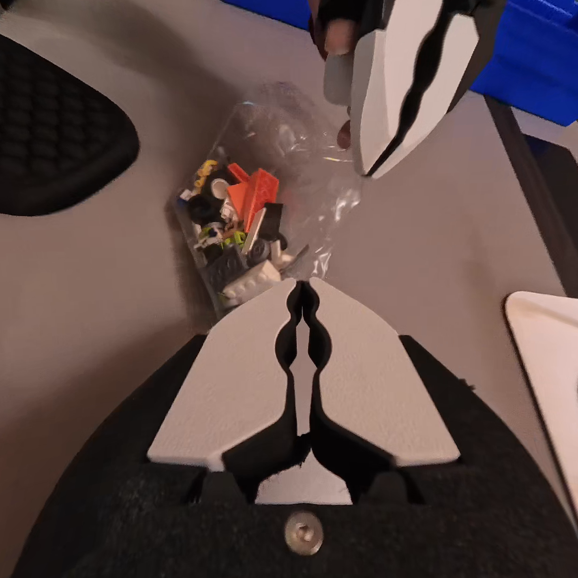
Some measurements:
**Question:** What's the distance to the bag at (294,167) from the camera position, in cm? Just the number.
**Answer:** 20

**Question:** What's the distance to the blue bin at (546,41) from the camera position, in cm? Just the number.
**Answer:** 42

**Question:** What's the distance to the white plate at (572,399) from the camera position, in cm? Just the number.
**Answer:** 25

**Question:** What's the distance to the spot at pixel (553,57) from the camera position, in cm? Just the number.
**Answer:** 44

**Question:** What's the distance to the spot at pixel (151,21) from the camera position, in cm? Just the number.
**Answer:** 37

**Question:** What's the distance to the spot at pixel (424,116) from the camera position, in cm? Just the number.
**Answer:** 16

